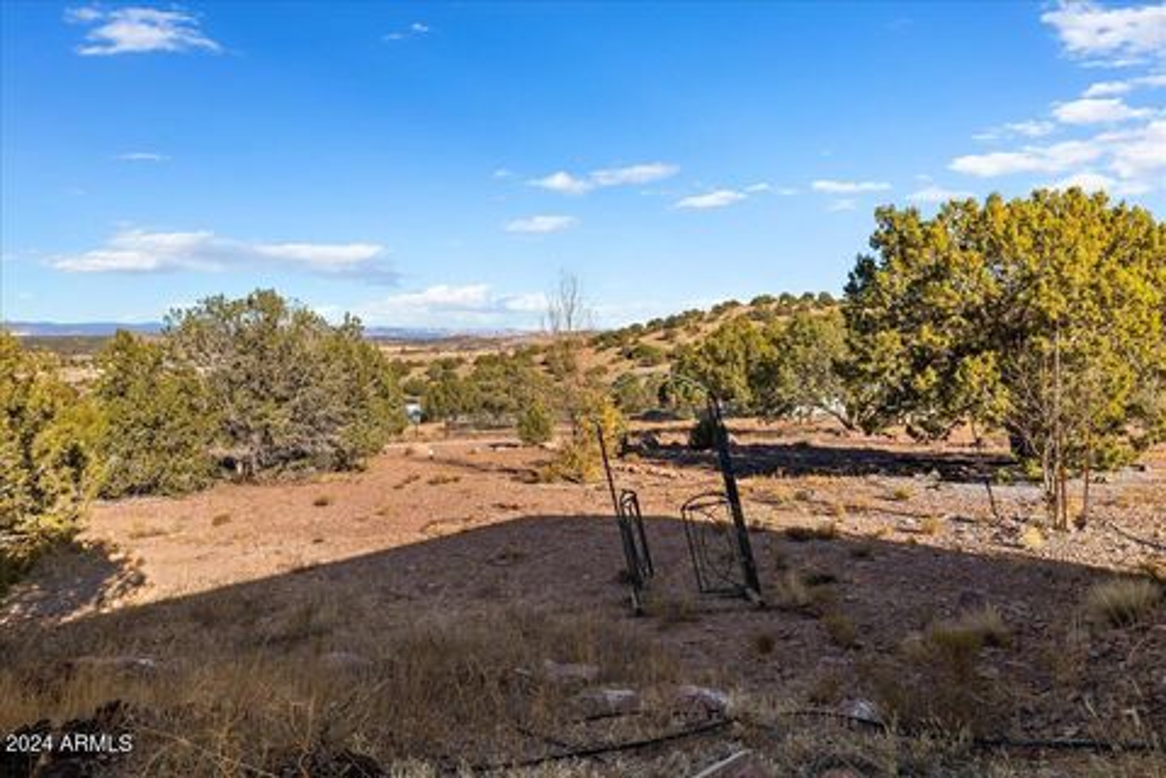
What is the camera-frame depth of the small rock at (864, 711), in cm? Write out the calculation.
Opposite edges: (841, 709), (881, 713)
True size across the view ≈ 28.8 cm
Apparent size = √((881 - 841)² + (713 - 709)²) = 40 px
Focal length ≈ 860 px
Depth = focal length × true size / apparent size = 860 × 28.8 / 40 = 619.2 cm
